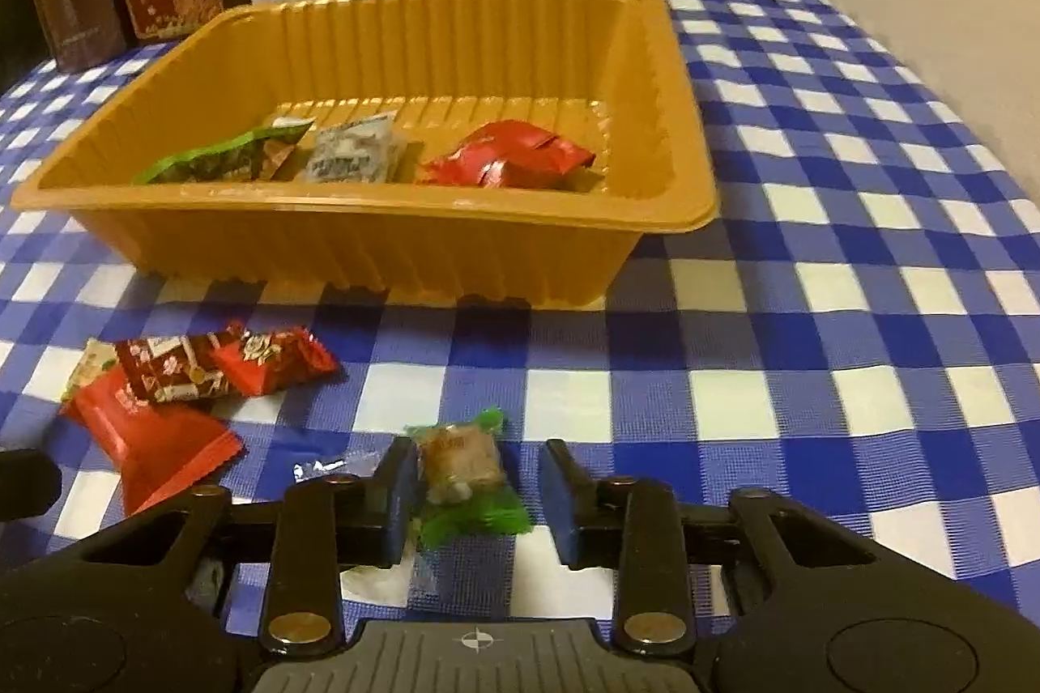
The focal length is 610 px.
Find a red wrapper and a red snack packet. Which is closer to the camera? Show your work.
Red wrapper: pixel (507, 151), depth ≈ 24.8 cm
Red snack packet: pixel (264, 363), depth ≈ 18.4 cm
Comparison: 18.4 < 24.8
Answer: red snack packet
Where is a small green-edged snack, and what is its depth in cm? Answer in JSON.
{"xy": [255, 155], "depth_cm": 27.4}
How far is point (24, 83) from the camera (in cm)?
48.6
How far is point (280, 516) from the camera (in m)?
0.080
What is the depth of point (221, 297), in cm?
23.8
